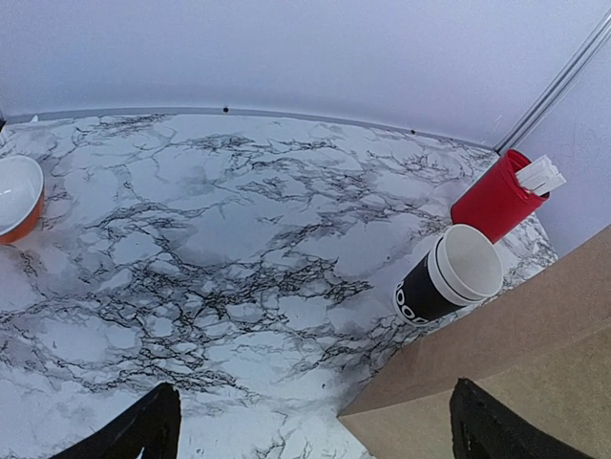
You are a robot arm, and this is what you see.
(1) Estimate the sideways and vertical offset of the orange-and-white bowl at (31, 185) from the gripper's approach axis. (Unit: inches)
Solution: You'd move 13.3 inches to the left and 0.9 inches up.
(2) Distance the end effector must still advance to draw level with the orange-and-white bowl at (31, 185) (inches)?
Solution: Still 8.6 inches.
